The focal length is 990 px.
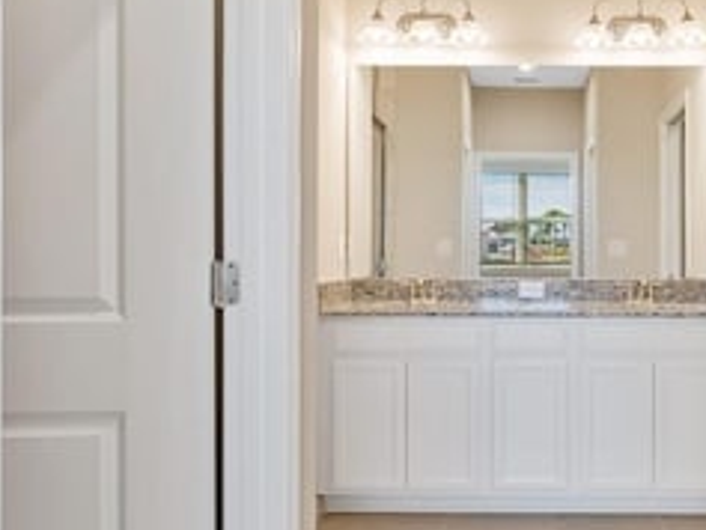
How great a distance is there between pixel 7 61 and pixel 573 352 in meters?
2.53

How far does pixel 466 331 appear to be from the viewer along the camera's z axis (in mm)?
3914

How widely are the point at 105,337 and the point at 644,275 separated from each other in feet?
9.77

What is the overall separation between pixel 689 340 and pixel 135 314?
2.51 meters

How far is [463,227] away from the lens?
445cm

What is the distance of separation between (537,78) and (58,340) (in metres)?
3.03

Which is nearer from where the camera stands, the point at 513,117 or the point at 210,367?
the point at 210,367

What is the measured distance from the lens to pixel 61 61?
1.88m

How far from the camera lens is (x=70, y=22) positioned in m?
1.88

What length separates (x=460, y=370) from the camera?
3919 millimetres

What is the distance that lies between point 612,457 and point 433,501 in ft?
2.45

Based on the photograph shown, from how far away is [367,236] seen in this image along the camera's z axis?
176 inches

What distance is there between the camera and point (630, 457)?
3.77m

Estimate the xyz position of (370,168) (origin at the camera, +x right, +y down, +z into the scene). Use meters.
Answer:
(0.10, -0.44, 4.50)

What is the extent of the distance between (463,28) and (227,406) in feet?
9.68

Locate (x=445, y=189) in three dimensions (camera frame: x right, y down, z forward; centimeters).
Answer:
(43, -35, 447)

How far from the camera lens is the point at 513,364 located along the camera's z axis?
3.87m

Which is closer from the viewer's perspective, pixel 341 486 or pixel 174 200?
pixel 174 200

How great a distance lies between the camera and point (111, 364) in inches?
74.6

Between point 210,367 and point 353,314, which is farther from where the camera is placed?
point 353,314

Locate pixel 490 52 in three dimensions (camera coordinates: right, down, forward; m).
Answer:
(0.63, -0.97, 4.44)
